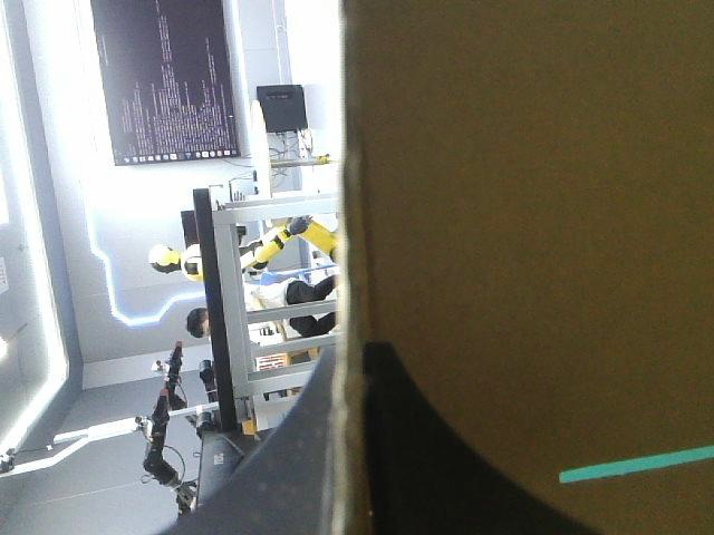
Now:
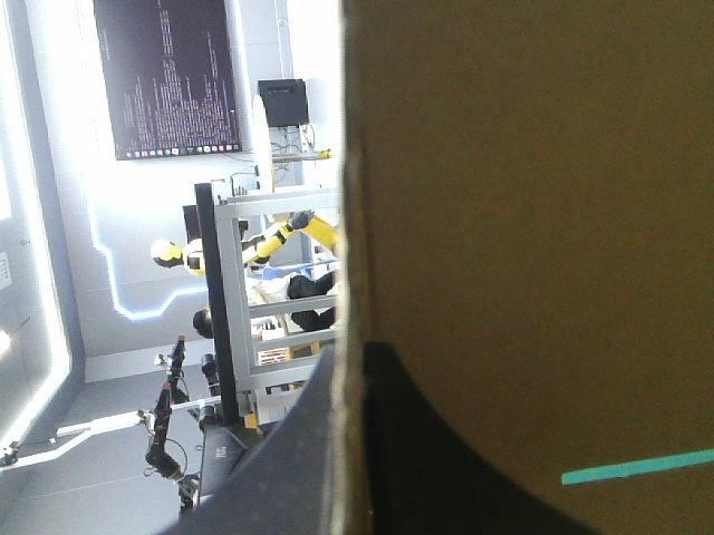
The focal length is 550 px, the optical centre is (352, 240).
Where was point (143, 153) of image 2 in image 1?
[141, 158]
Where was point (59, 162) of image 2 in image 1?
[57, 167]
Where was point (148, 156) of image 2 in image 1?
[147, 161]
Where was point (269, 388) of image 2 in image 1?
[267, 394]
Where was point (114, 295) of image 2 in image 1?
[111, 301]
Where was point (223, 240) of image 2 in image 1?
[221, 245]
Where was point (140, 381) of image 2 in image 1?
[137, 388]
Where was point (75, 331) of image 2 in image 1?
[72, 337]
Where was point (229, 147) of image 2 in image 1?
[227, 153]
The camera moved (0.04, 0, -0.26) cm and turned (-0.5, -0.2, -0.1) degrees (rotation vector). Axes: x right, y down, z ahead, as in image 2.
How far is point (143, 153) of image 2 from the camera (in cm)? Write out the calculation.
Same point in image 1: (141, 158)
Lens distortion: small
Corrected for the turn = (141, 158) rotated by (0.5, 0.2, 0.1) degrees = (143, 153)
Disparity in x = 143 − 143 = 0 px, too small to triangulate
Estimated depth ≈ 513.5 cm
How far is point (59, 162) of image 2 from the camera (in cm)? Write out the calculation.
Same point in image 1: (57, 167)
Lens distortion: small
Corrected for the turn = (57, 167) rotated by (0.5, 0.2, 0.1) degrees = (59, 162)
Disparity in x = 59 − 59 = 0 px, too small to triangulate
Estimated depth ≈ 502.9 cm
